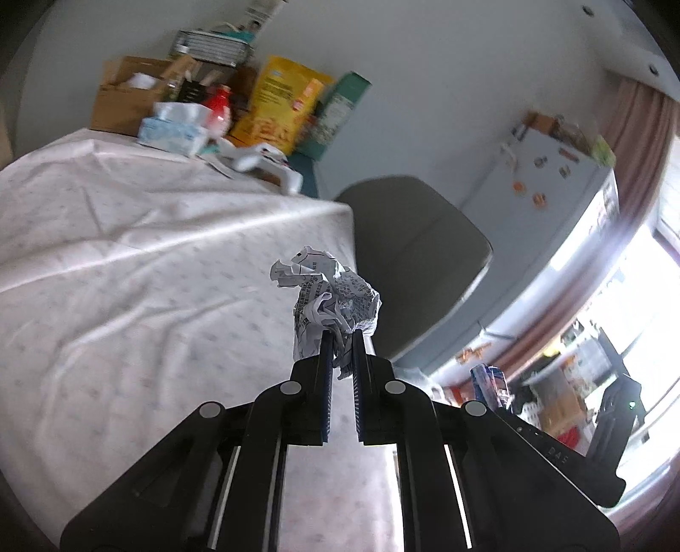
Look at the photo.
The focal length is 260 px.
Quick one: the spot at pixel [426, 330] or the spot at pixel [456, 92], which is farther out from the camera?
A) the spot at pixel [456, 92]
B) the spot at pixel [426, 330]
A)
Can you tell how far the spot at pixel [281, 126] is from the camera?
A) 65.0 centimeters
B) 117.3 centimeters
A)
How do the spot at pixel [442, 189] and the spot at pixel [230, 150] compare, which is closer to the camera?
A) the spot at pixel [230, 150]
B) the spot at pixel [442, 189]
A)
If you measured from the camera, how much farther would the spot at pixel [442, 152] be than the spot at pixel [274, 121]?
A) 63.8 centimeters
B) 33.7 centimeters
B)
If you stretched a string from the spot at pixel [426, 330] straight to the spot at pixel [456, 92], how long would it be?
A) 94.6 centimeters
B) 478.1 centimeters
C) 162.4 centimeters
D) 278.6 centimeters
A)
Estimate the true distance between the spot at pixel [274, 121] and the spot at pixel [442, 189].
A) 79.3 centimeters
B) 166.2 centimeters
A)
